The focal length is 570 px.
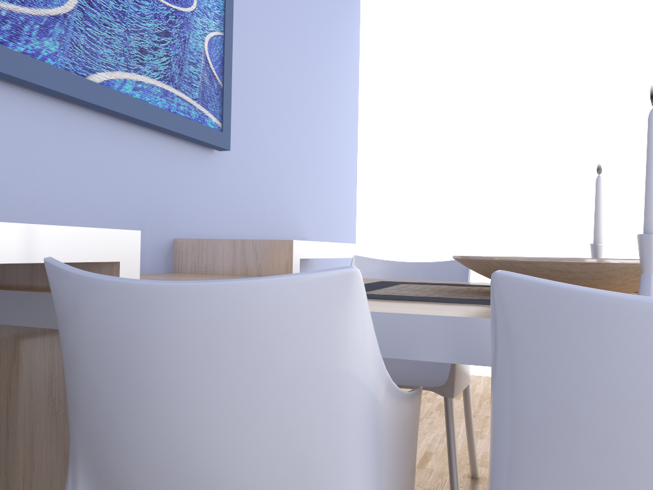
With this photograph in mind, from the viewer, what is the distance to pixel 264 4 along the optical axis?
2649mm

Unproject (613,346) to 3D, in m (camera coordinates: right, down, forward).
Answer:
(0.25, 0.09, 0.48)

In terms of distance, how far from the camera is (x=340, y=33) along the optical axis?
366cm

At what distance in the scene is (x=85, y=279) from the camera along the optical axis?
669mm

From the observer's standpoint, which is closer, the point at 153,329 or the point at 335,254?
the point at 153,329

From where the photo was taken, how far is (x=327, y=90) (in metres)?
3.46

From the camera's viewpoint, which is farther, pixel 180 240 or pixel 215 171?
pixel 215 171

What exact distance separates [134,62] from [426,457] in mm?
1776

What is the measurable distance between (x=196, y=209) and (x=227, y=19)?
751 millimetres

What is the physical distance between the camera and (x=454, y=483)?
1.63 meters

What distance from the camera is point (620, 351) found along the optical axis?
48cm

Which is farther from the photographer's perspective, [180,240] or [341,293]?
[180,240]

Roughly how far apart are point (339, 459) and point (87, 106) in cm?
131

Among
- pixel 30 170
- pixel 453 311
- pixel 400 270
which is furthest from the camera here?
pixel 400 270

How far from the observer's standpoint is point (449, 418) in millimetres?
1661

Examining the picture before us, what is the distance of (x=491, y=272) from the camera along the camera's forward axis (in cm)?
115

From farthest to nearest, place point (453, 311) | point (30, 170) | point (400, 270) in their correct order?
1. point (400, 270)
2. point (30, 170)
3. point (453, 311)

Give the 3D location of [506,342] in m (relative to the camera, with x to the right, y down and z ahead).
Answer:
(0.18, 0.10, 0.56)

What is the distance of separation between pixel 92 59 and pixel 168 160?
19.3 inches

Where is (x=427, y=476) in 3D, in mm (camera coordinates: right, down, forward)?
(365, 835, 2044)

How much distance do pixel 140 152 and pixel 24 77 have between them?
0.52m

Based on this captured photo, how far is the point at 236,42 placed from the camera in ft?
7.89

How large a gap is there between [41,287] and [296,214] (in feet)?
6.40
